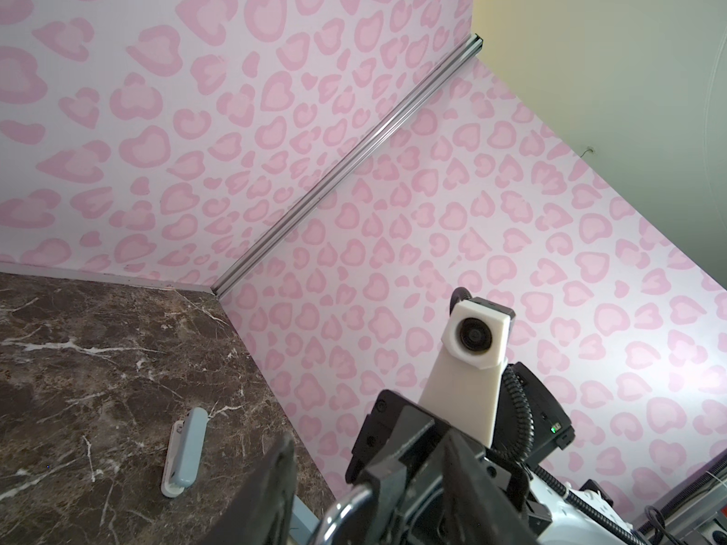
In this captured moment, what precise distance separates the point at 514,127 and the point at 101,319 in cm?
95.9

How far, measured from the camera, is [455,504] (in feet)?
0.259

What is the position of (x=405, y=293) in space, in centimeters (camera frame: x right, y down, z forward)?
(11.1, 5.1, 80.7)

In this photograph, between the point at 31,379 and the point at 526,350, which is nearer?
the point at 31,379

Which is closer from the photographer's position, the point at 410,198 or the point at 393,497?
the point at 393,497

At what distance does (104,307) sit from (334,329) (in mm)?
484

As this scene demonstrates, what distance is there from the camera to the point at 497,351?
18.2 centimetres

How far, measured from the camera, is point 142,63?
40.4 cm

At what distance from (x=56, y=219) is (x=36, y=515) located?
371 mm

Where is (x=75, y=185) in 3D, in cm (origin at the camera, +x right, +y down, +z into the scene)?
(-42.0, -12.0, 45.6)

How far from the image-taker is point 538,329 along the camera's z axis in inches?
28.72

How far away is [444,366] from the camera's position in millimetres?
201

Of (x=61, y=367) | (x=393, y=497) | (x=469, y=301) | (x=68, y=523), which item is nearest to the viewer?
(x=393, y=497)

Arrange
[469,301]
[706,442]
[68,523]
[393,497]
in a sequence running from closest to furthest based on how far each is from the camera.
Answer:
[393,497]
[469,301]
[68,523]
[706,442]

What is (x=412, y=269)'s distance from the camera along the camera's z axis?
0.809 metres

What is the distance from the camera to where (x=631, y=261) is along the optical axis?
27.64 inches

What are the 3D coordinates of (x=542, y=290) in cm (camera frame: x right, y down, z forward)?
(42.9, 4.1, 73.7)

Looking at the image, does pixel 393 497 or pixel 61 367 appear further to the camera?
pixel 61 367

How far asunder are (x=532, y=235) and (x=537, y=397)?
0.608 metres

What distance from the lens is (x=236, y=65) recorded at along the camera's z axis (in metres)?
0.483

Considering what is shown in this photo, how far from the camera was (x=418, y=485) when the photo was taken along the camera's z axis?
0.133 m

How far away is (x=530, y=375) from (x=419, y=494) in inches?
6.62

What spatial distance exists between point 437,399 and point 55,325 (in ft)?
1.801
